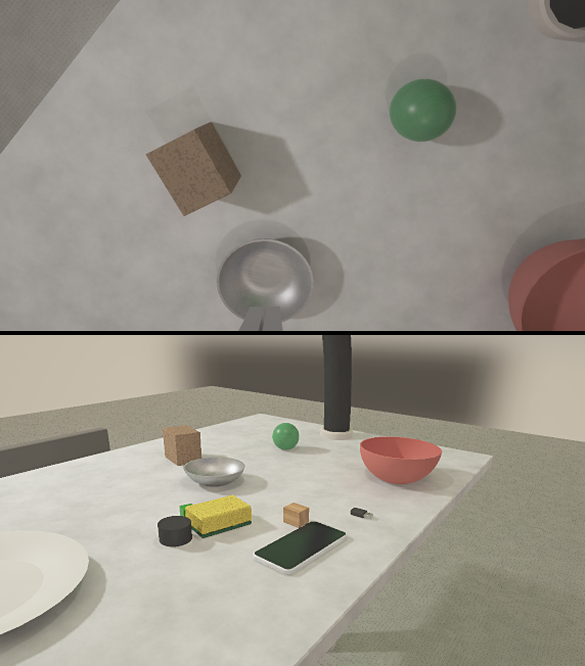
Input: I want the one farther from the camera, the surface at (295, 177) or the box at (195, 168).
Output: surface at (295, 177)
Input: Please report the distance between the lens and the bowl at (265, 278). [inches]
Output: 17
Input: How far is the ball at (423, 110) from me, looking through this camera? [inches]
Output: 13
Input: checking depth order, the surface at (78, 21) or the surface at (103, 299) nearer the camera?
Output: surface at (103, 299)
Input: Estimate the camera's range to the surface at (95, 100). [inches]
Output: 15
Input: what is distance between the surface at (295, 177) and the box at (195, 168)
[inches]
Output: 5
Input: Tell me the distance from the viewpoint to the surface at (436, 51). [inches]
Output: 14
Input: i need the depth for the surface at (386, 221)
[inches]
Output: 16
